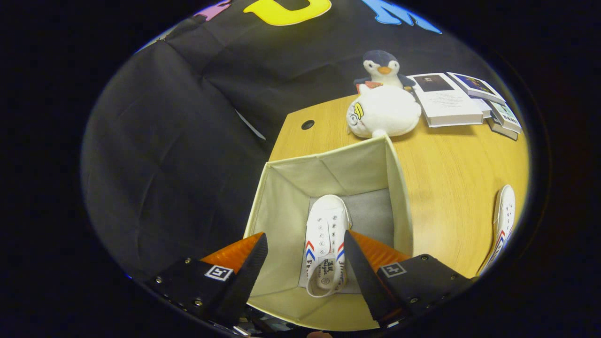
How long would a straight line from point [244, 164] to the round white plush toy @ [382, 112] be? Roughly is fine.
0.80 metres

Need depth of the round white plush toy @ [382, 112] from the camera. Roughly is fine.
0.29 metres

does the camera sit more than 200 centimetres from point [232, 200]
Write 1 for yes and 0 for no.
0

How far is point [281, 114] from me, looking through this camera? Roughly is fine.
0.79 metres

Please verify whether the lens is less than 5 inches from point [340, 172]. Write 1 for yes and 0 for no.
0

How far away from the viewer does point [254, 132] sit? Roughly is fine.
0.94 metres

